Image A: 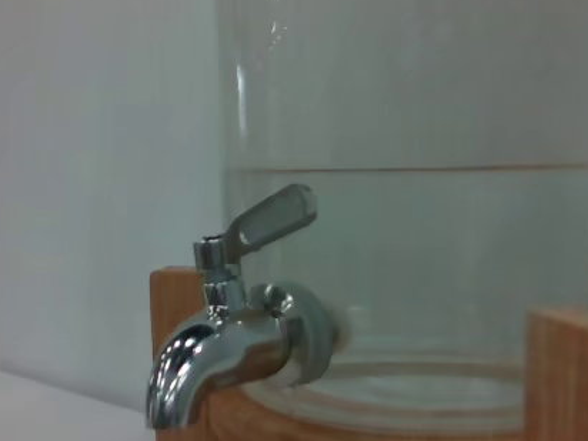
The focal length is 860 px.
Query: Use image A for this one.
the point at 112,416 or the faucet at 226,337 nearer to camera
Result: faucet at 226,337
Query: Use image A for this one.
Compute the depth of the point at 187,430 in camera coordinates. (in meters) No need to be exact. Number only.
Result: 0.34
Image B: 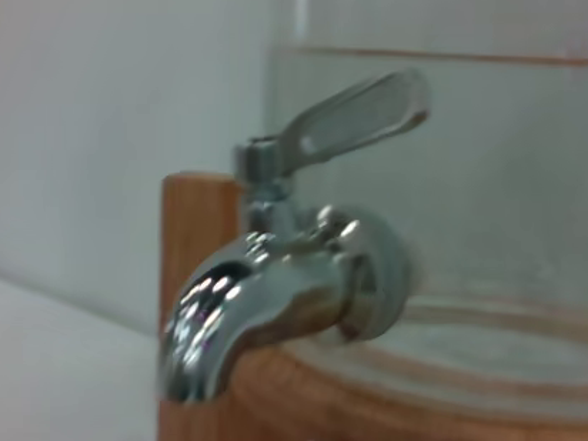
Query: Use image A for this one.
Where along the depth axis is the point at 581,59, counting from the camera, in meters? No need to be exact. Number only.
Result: 0.27
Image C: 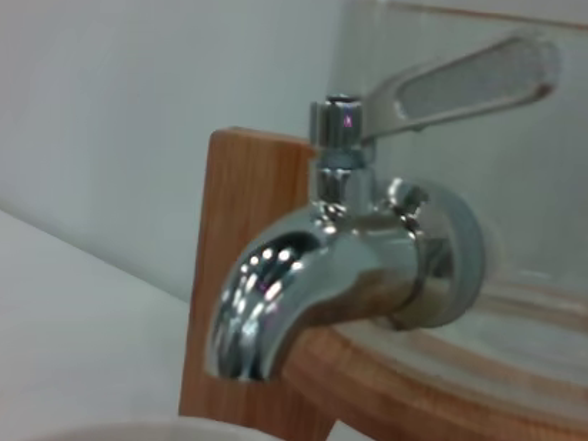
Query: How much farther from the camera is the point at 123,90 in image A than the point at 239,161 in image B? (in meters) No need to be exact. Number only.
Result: 0.43
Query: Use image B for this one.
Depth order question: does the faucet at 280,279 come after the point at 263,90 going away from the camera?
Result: no
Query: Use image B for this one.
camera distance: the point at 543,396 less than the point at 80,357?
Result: yes
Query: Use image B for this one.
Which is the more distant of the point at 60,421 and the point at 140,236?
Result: point at 140,236
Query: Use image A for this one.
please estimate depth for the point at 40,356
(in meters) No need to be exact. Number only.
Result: 0.72
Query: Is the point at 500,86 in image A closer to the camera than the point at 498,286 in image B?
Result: no
